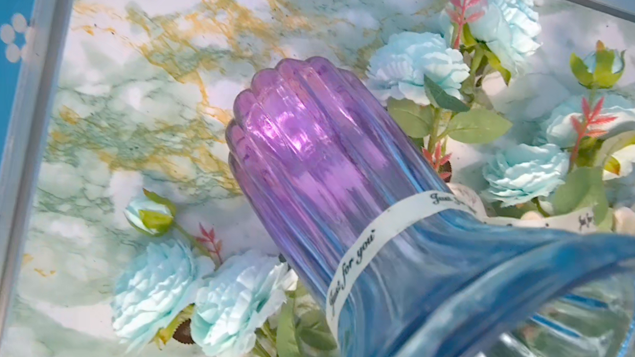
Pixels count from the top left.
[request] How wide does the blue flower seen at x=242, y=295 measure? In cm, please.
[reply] 4.5 cm.
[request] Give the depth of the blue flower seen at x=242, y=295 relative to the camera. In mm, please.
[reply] 227 mm.
